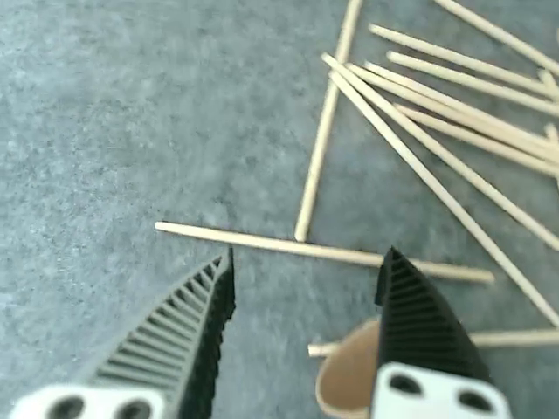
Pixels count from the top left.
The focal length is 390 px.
Guess how far pixel (511,288) is from the lens. I need it in centimeters.
21.6

Please tell me the depth of pixel (236,239) as seen from the camera. I need it in centimeters.
22.8

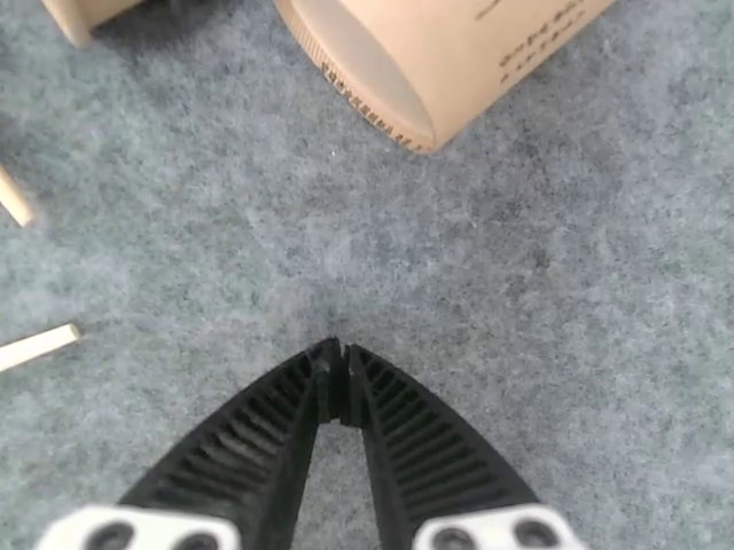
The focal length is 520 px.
Guess how far pixel (221,462) is from the lens. I need it in centimeters.
8.8

Please tell me the depth of pixel (278,37) as seen from the camera. I need it in centimeters.
14.0

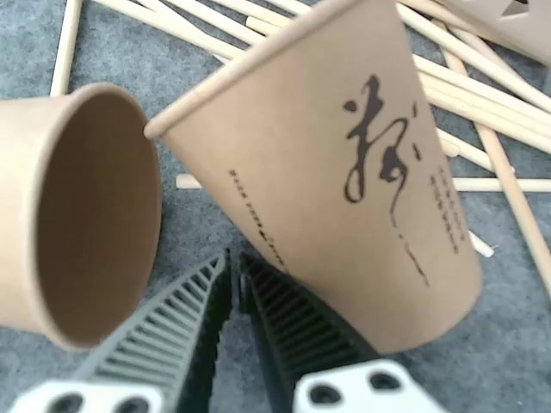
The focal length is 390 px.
Guess how far pixel (417,259) is from the lens. I need it in centimeters.
10.9

Please tell me the depth of pixel (141,40) as seen from the camera. I need it in centimeters.
17.6

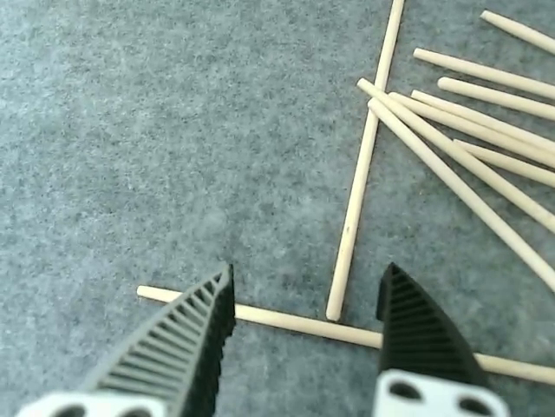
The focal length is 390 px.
Guess how far pixel (117,172) is from the lens. I need it in centimeters.
19.5

Please tell me the depth of pixel (179,210) as seen from the camera. I need it in centimeters.
18.6

